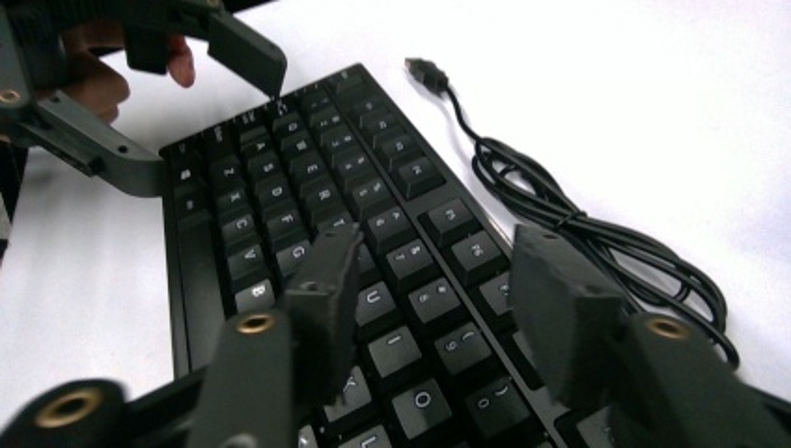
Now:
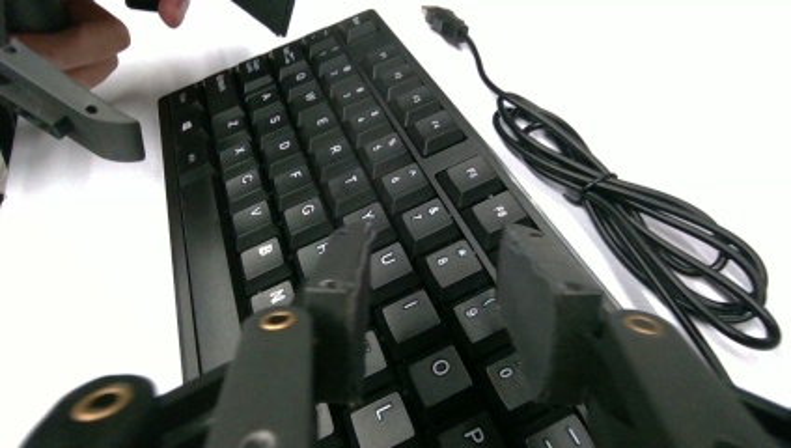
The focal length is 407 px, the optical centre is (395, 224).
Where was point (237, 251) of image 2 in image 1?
[232, 292]
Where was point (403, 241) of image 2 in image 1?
[387, 280]
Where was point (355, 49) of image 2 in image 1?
[343, 101]
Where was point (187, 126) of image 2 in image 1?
[186, 174]
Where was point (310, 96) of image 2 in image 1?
[301, 145]
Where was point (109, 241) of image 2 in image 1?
[108, 286]
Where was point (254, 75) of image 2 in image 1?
[249, 126]
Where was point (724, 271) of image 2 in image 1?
[687, 301]
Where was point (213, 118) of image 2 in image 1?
[211, 167]
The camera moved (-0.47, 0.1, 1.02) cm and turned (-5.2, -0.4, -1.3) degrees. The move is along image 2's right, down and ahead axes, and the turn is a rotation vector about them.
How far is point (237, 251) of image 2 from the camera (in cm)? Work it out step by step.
In image 1: (232, 292)
Lens distortion: small
Without the rotation = (232, 292) rotated by (5.2, 0.4, 1.3) degrees = (236, 251)
Disparity in x = 236 − 237 = -1 px, too small to triangulate
Depth by eye ≈ 14.7 cm
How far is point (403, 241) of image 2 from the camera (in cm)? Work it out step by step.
In image 1: (387, 280)
Lens distortion: small
Without the rotation = (387, 280) rotated by (5.2, 0.4, 1.3) degrees = (389, 243)
Disparity in x = 389 − 403 = -14 px
Pixels from centre = 389 − 395 = -6 px
Depth = (focal length × move right − pixels from centre × move ahead) ÷ disparity = (407 × (-0.47) − (-6) × 1.02) ÷ (-14) = (-191.29 − (-6.12)) ÷ (-14) = -185.17 ÷ (-14) = 13.2 cm
